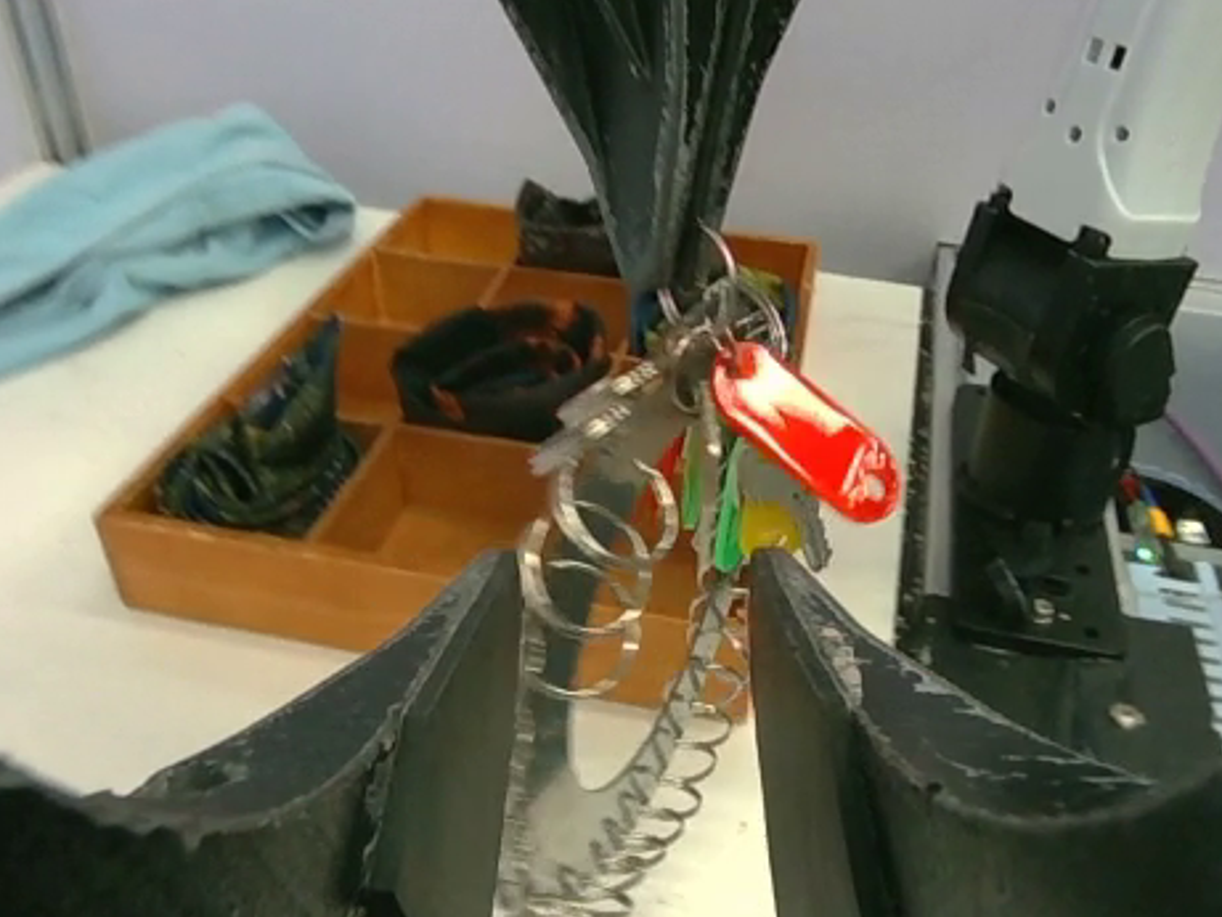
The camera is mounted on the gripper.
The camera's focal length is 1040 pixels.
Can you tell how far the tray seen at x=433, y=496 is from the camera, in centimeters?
The depth is 46.9 cm.
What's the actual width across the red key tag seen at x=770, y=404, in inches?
0.6 in
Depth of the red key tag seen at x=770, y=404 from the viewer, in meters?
Estimated at 0.186 m.
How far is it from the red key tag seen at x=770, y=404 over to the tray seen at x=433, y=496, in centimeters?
Approximately 30.9 cm.
